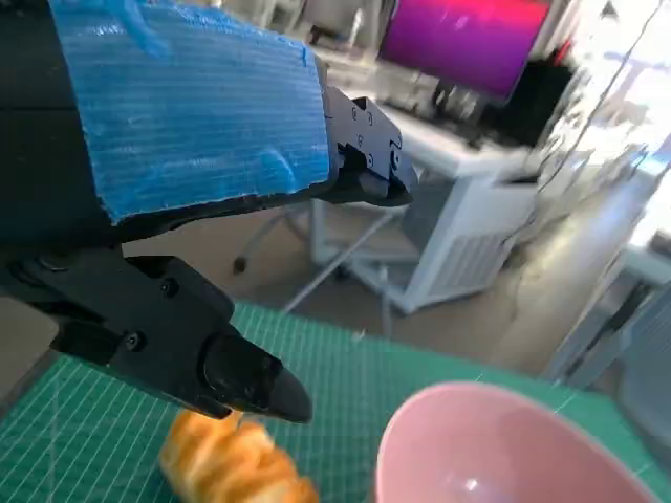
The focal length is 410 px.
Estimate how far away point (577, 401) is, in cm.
48.1
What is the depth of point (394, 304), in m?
1.651
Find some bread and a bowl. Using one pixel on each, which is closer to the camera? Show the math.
Bread: pixel (236, 466), depth ≈ 25.0 cm
Bowl: pixel (503, 450), depth ≈ 30.6 cm
Depths: 25.0 < 30.6
Closer: bread
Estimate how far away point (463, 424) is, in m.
0.302
